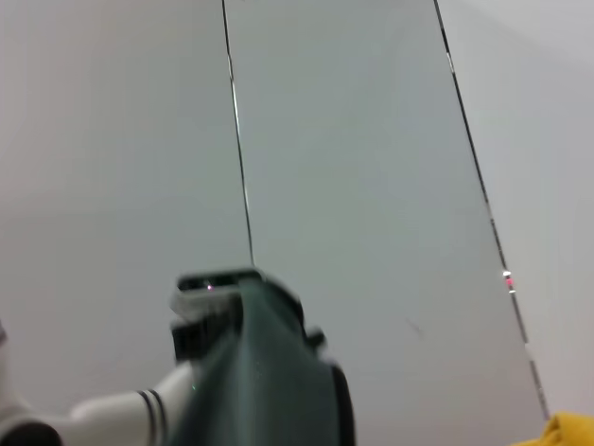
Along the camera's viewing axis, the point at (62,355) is 75.5 centimetres out.
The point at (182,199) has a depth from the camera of 84.3 centimetres.
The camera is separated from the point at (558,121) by 72.7 centimetres.
